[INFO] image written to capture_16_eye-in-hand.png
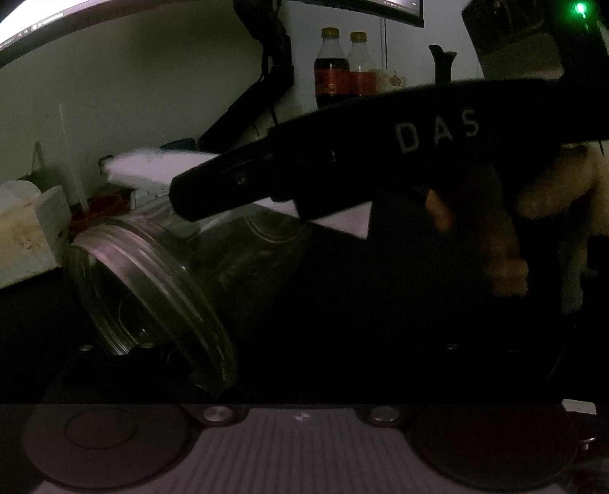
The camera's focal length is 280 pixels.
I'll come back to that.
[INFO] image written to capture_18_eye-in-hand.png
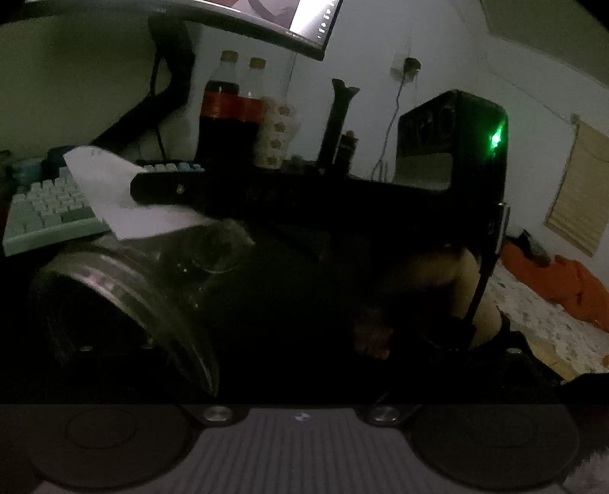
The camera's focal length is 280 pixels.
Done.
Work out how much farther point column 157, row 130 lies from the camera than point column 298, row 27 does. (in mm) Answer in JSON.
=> {"estimate_mm": 158}
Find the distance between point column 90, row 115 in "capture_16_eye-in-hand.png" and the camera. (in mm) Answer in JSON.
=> {"estimate_mm": 328}
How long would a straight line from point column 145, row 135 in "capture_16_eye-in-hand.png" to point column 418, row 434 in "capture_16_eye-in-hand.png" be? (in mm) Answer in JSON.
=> {"estimate_mm": 521}
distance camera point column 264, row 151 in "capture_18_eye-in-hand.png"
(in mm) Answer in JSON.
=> {"estimate_mm": 581}
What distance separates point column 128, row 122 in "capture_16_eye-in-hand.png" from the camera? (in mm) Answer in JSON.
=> {"estimate_mm": 373}
